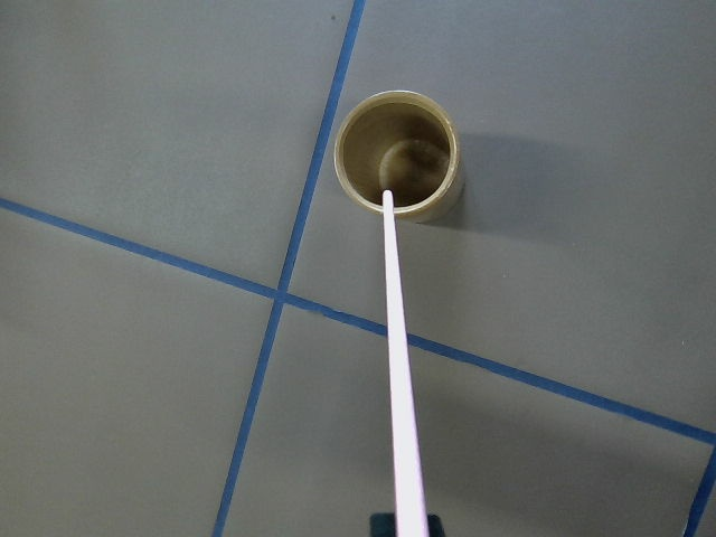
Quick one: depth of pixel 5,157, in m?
Approximately 0.551 m.
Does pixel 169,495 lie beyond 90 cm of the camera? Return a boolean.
false
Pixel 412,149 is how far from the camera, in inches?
It's 18.0 in away.
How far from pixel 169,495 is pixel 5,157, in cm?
Roughly 39.7 cm.
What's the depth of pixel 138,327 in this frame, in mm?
528 mm.
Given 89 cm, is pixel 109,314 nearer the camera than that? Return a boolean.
true
